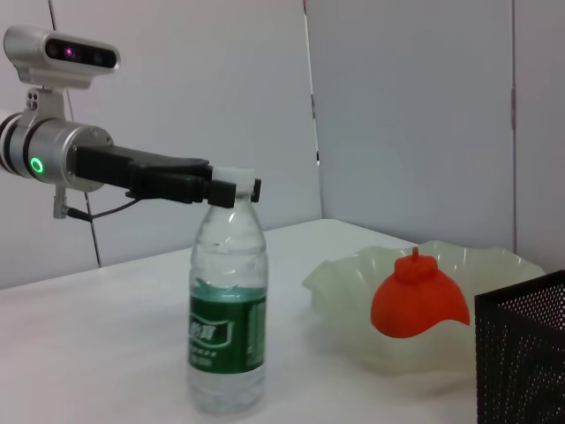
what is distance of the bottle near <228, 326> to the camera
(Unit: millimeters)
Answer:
386 mm
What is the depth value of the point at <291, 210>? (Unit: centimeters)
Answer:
97.7 cm
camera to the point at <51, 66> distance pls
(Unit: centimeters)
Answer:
41.6 cm
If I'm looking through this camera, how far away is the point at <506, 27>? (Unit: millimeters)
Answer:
591 mm
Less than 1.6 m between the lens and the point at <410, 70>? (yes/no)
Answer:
Yes
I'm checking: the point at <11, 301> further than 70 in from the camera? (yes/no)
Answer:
No
